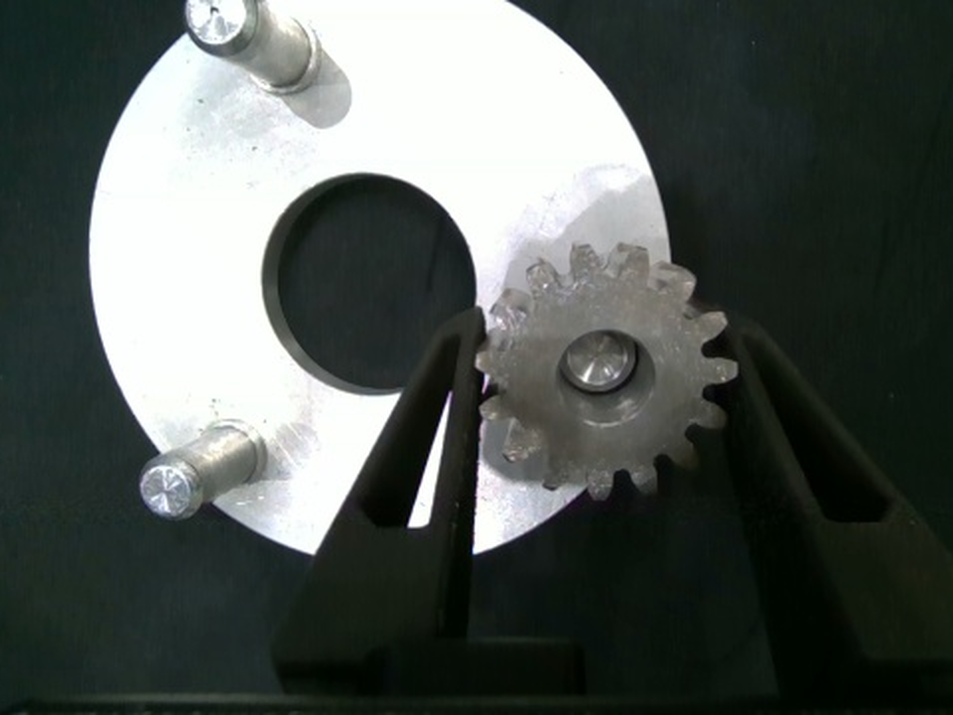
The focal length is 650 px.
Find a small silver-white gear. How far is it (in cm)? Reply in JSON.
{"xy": [594, 364], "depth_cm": 11.1}
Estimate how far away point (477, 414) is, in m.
0.103
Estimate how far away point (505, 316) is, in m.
0.104
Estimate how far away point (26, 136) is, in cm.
15.6
